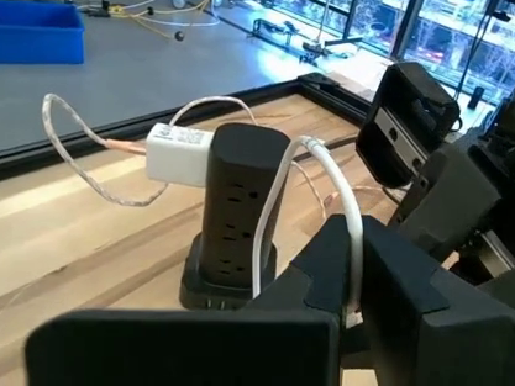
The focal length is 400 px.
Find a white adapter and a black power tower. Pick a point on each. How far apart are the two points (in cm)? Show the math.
White adapter: pixel (179, 154), depth ≈ 30.2 cm
Black power tower: pixel (235, 220), depth ≈ 30.6 cm
Difference across the image ≈ 6.5 cm
Depth difference = 30.6 - 30.2 = 0.4 cm
Straight-line distance = √(difference across the image² + depth difference²) = √(6.5² + 0.4²) = 6.5 cm
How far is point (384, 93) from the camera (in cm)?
19.9
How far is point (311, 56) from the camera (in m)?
3.382
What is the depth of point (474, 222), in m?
0.146
